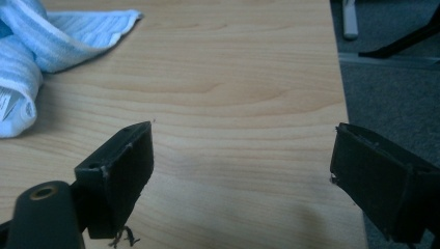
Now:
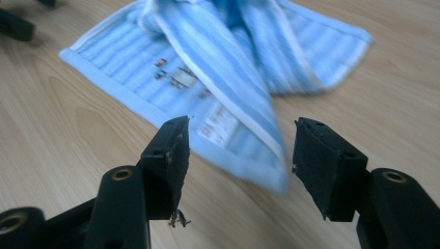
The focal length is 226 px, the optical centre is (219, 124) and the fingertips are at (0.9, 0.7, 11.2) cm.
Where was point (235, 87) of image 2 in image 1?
out of view
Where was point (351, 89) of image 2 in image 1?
[126, 47]
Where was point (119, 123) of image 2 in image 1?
out of view
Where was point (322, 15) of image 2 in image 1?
[102, 12]
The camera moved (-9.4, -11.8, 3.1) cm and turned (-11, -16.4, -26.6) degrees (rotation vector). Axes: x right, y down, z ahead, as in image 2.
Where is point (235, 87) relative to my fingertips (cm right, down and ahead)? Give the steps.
Same point in image 1: out of view, so can't triangulate
Depth by eye ~ 18.0 cm
Right of the camera = (x - centre x) * depth / focal length = (235 - 219) * 18.0 / 226 = 1.3 cm
Down from the camera = (y - centre y) * depth / focal length = (87 - 124) * 18.0 / 226 = -2.9 cm
Offset = (right, down, depth) - fingertips = (1.3, -2.9, 18.0) - (0.9, 0.7, 11.2) = (0.4, -3.6, 6.8) cm
Between the fingers? no
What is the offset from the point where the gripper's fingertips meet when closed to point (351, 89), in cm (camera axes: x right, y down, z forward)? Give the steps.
Same point in image 1: (126, 47)
Lens distortion: small
Without the rotation = (126, 47) rotated by (11, 16.4, 26.6) degrees = (243, -20)
Parallax in y = -20 - 89 = -109 px
Pixels from centre = -20 - 124 = -144 px
Depth = (focal length * move down - pixels from centre * move ahead) / parallax = (226 * (-11.8) - (-144) * 3.1) / (-109) = (-2666.8 - (-446.4)) / (-109) = -2220.4 / (-109) = 20.4 cm
Right of the camera = (x - centre x) * depth / focal length = (351 - 219) * 20.4 / 226 = 11.9 cm
Down from the camera = (y - centre y) * depth / focal length = (89 - 124) * 20.4 / 226 = -3.2 cm
Offset = (right, down, depth) - fingertips = (11.9, -3.2, 20.4) - (0.9, 0.7, 11.2) = (11.0, -3.9, 9.2) cm
Between the fingers? no
